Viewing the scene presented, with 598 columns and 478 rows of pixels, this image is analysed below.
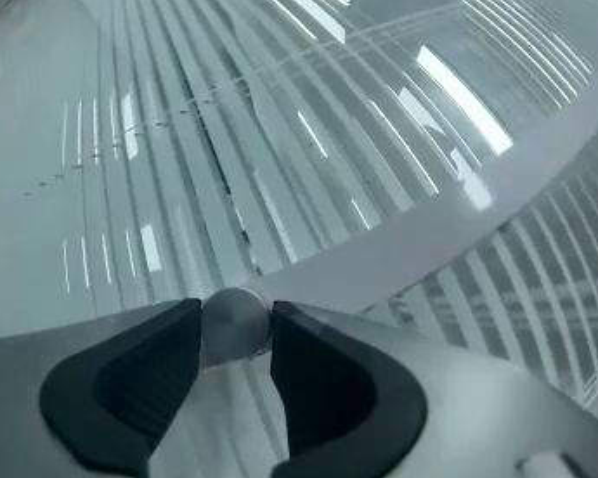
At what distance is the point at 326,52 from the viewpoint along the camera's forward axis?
185 mm

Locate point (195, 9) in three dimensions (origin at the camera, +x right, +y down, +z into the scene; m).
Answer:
(-0.108, -0.260, 0.208)

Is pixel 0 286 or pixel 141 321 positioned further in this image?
pixel 0 286

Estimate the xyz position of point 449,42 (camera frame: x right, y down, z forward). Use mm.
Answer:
(144, -161, 184)

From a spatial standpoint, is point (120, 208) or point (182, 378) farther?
point (120, 208)

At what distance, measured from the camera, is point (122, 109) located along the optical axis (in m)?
0.179

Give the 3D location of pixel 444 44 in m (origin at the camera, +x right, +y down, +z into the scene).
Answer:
(0.138, -0.159, 0.183)

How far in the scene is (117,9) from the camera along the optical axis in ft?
0.716

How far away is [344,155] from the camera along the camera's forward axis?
0.526 ft

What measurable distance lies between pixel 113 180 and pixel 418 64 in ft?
0.853

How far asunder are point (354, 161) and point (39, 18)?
65.5 cm

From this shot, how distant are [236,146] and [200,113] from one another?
1.87 inches

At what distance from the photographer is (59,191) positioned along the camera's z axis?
0.161 metres

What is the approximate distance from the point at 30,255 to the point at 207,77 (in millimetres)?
218

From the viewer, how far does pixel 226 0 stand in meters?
0.209

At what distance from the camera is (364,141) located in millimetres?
162

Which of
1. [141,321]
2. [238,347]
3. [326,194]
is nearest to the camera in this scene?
[141,321]

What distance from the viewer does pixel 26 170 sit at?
0.542 feet

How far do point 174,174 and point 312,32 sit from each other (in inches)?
7.04

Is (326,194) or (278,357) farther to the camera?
(326,194)

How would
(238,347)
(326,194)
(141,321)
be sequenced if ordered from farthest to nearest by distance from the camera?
(326,194) > (238,347) > (141,321)

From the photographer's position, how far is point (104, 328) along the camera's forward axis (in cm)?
6.6

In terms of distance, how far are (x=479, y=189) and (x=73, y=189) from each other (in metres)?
0.283
